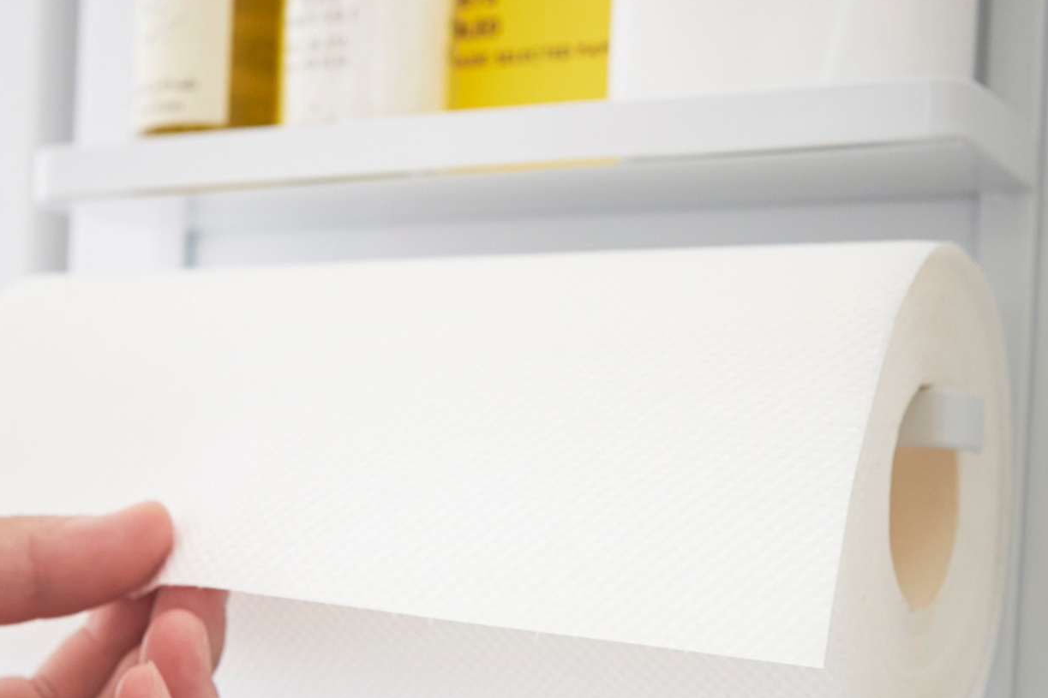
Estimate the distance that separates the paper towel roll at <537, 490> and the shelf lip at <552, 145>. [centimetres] 9.4 cm
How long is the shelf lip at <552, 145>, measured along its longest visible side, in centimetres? 22.1 cm
